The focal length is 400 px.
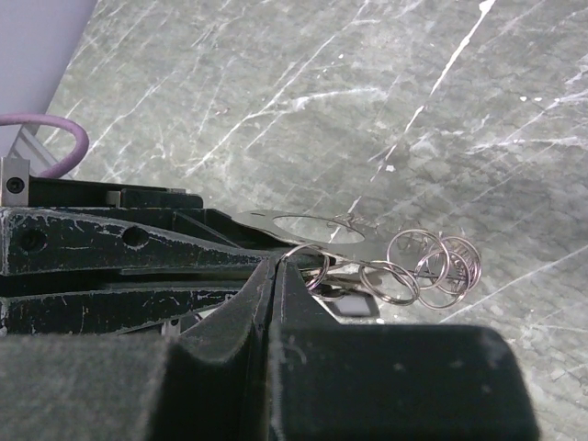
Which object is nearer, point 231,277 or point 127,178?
point 231,277

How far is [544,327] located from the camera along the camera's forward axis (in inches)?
12.21

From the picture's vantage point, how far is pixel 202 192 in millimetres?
470

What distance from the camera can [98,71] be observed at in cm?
56.9

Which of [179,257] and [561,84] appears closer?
[179,257]

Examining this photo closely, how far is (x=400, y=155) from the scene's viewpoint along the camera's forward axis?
0.369 meters

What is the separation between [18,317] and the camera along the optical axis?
0.130m

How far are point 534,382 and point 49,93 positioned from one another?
73.9cm

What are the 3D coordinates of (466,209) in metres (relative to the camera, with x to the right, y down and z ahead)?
(0.148, -0.009, 0.341)

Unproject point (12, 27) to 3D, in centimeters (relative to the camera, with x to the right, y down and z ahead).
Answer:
(-38.9, -26.7, 54.4)

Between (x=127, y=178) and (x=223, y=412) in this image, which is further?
(x=127, y=178)

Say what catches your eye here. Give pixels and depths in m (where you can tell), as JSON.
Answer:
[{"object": "keyring", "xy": [308, 262]}, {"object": "flat silvery key", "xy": [312, 228], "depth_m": 0.404}]

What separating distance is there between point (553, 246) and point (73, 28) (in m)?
0.686

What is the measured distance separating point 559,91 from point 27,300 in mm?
376

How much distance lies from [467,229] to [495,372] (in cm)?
33.6

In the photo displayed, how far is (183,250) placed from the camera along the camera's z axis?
15.4 cm

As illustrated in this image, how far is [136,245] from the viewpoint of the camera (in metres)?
0.150

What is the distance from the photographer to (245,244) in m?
0.193
